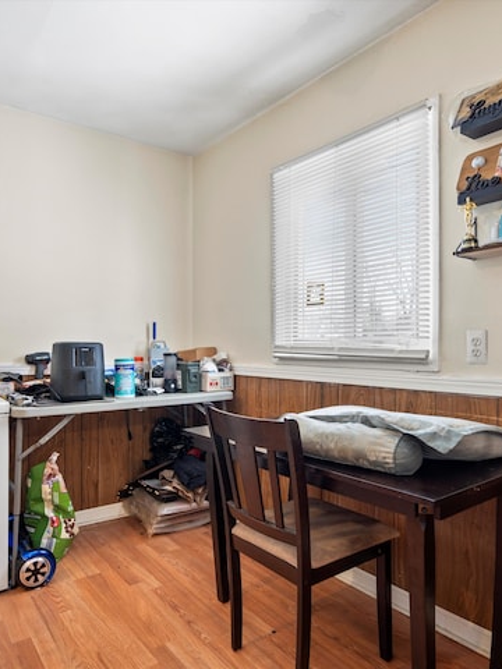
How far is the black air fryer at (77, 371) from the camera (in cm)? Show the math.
Edge pixels: (76, 341), (76, 401)
True span ≈ 31.2 cm
Apparent span = 401 - 341 = 60 px
Focal length ≈ 470 px
Depth = focal length * true span / apparent span = 470 * 31.2 / 60 = 244.4 cm
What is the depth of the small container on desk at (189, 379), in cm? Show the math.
Edge pixels: (189, 361), (189, 392)
True span ≈ 19.3 cm
Apparent span = 392 - 361 = 31 px
Depth = focal length * true span / apparent span = 470 * 19.3 / 31 = 292.6 cm
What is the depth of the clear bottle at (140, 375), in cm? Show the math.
Edge pixels: (140, 356), (144, 393)
True span ≈ 24.6 cm
Apparent span = sqrt((144 - 140)^2 + (393 - 356)^2) = 37 px
Depth = focal length * true span / apparent span = 470 * 24.6 / 37 = 312.5 cm
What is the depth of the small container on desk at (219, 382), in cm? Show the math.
Edge pixels: (201, 382), (234, 381)
True span ≈ 20.8 cm
Apparent span = sqrt((234 - 201)^2 + (382 - 381)^2) = 33 px
Depth = focal length * true span / apparent span = 470 * 20.8 / 33 = 296.2 cm
